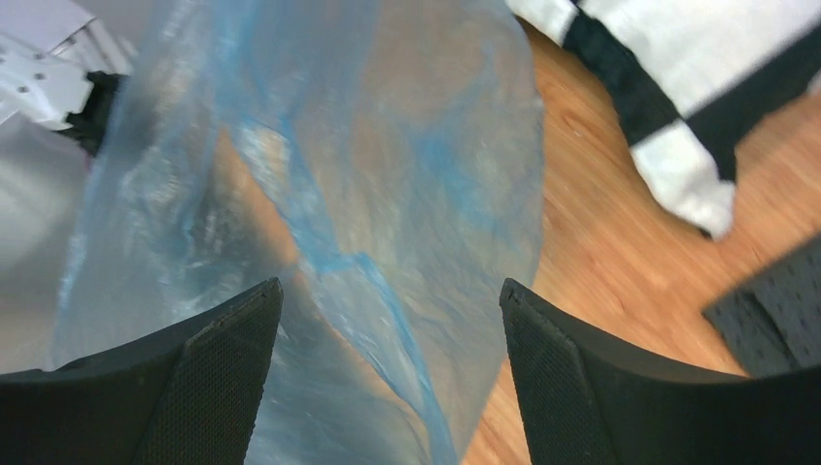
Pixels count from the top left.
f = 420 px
TCP advance needed to reach the black-and-white checkered pillow near (702, 63) (cm) ... 23.5
required lateral move for the black-and-white checkered pillow near (702, 63) ... right
